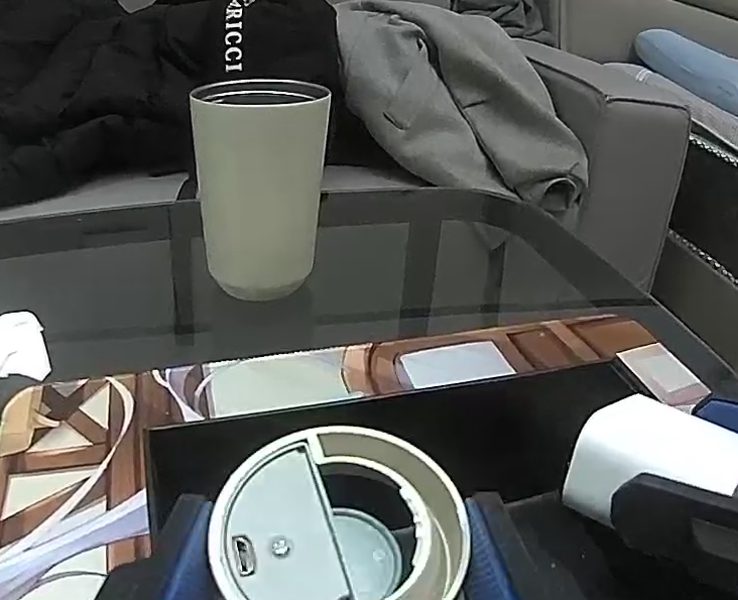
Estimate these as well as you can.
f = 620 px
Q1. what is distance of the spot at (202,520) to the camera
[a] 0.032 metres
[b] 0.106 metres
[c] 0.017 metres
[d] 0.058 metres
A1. b

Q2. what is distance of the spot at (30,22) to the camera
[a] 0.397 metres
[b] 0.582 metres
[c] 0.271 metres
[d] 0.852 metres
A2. d

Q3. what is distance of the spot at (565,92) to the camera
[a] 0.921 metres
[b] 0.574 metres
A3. a

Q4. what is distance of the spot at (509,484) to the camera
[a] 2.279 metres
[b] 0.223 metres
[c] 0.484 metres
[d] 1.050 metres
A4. b

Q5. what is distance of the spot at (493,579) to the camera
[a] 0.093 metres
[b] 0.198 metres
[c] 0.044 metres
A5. a

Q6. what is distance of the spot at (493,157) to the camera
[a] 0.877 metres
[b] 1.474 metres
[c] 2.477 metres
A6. a

